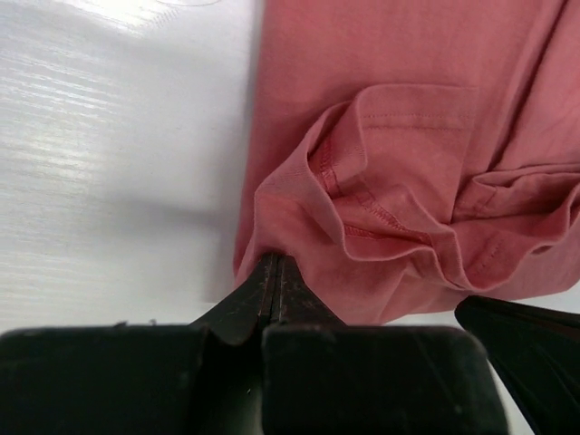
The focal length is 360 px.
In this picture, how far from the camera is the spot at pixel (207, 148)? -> 15.0 cm
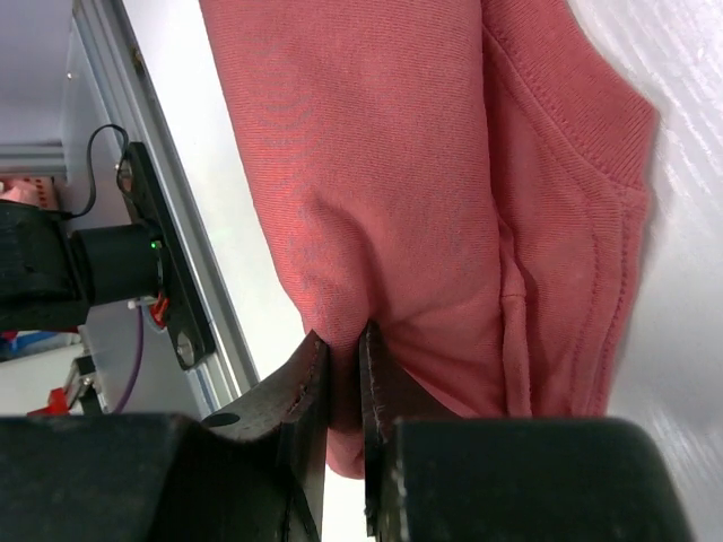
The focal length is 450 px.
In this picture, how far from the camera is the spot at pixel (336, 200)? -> 12.2 cm
